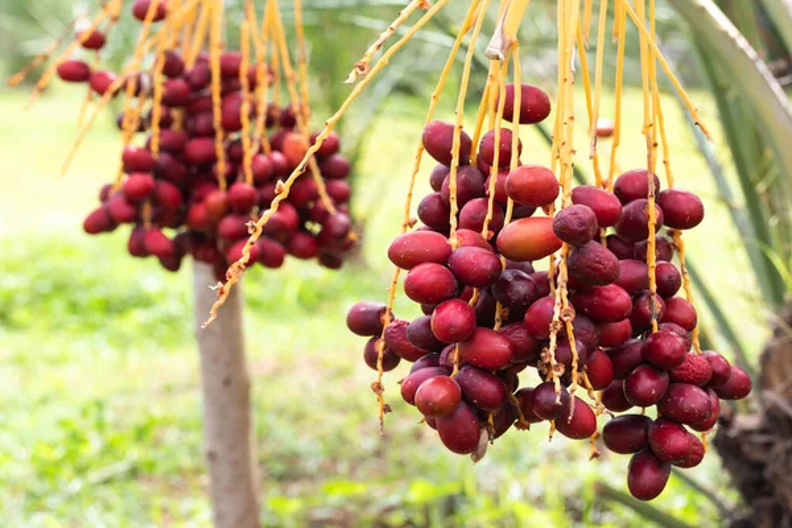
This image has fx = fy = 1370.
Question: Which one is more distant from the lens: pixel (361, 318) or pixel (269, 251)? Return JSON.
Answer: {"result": "pixel (269, 251)"}

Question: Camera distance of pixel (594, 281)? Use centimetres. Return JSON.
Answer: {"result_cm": 73.4}

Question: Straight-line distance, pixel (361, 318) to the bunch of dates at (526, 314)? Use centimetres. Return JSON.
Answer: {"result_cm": 12.7}

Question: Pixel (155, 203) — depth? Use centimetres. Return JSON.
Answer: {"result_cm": 110.6}

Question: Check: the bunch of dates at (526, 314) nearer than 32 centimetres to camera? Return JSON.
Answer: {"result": false}

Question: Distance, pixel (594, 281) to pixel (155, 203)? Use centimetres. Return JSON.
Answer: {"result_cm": 48.2}

